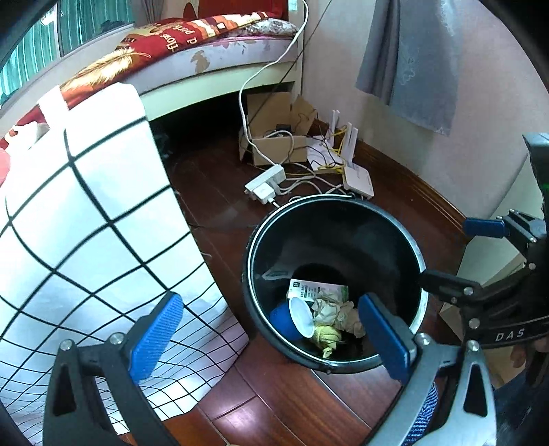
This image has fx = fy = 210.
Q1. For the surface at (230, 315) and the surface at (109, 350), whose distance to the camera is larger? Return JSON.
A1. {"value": "surface at (230, 315)"}

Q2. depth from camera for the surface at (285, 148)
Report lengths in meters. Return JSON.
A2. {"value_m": 0.684}

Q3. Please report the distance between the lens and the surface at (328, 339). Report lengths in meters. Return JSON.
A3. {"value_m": 0.345}

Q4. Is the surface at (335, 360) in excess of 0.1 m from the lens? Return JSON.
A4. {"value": true}

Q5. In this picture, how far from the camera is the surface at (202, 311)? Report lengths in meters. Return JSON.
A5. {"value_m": 0.205}

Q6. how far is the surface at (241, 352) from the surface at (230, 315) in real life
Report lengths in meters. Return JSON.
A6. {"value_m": 0.168}

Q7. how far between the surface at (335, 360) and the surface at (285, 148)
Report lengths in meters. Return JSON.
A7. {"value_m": 0.667}

